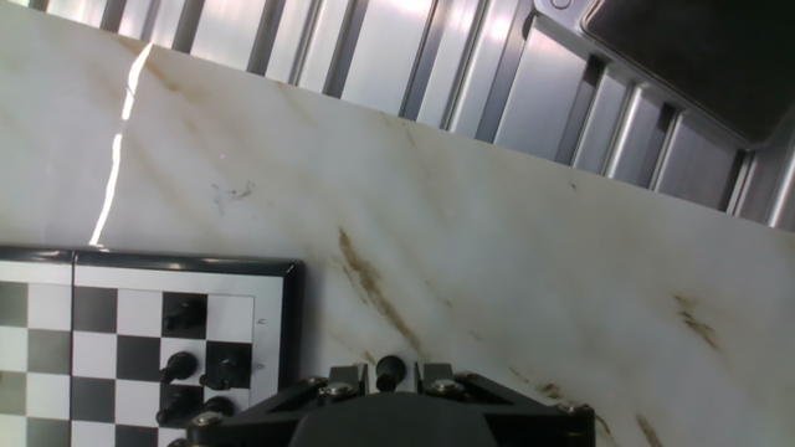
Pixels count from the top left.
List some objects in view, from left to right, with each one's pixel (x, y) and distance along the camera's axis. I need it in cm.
- black and white chessboard: [93, 345], 27.3 cm
- black tablet device: [733, 60], 25.1 cm

